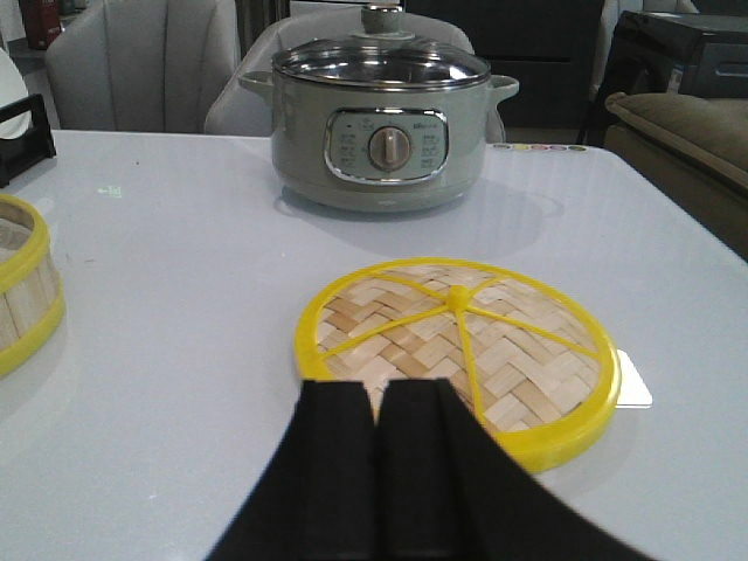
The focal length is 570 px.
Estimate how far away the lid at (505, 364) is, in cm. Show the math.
True size ~ 21.5 cm
Edge pixels: (320, 293), (614, 406)
Apparent size = sqrt((614 - 320)**2 + (406 - 293)**2) = 315 px
Distance = focal length * true size / apparent size = 570 * 21.5 / 315 = 38.9 cm
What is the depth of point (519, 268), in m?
0.530
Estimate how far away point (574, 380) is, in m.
0.354
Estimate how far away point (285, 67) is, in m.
0.590
